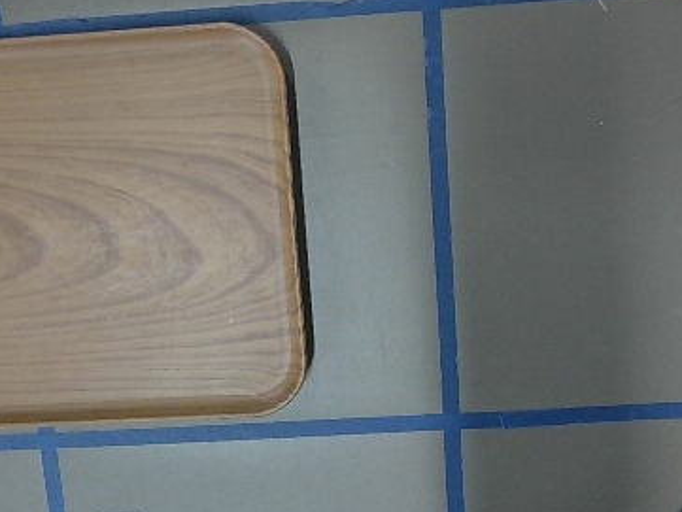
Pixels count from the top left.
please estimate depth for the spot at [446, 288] Depth: 49.3 centimeters.
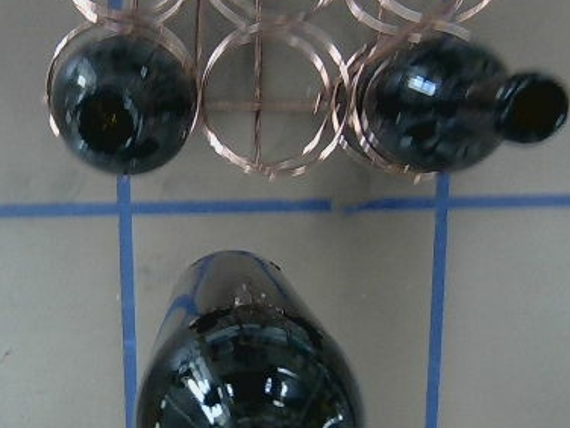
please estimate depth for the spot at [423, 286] Depth: 54.3 centimeters.
